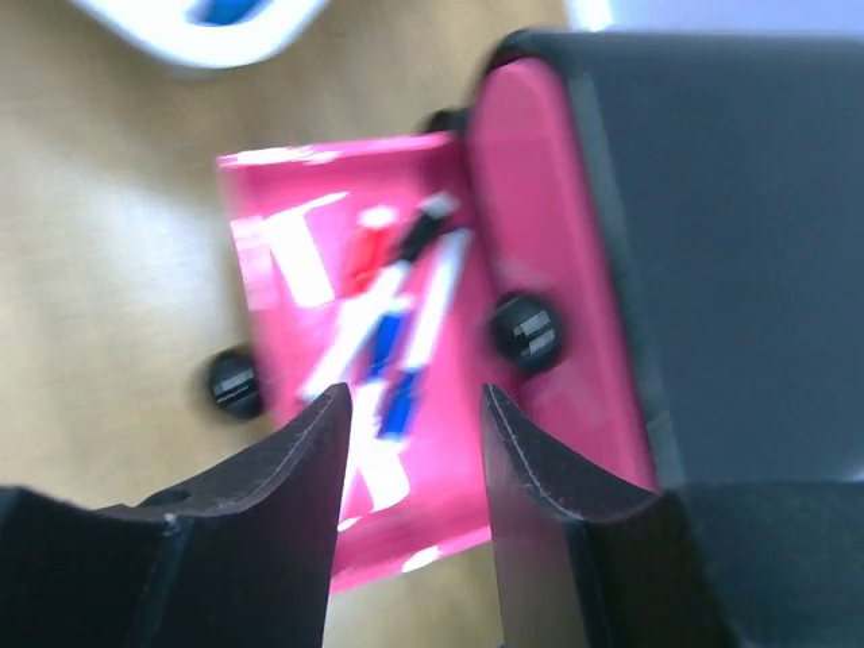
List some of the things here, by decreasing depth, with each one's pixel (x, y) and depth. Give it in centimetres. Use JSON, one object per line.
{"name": "red marker", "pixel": [367, 250], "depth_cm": 23.3}
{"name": "black round knob", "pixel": [450, 119], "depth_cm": 22.8}
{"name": "pink plastic tray", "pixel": [294, 209], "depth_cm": 22.3}
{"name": "black round knob", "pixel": [232, 385], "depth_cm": 19.6}
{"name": "black round knob", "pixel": [525, 328], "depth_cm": 17.4}

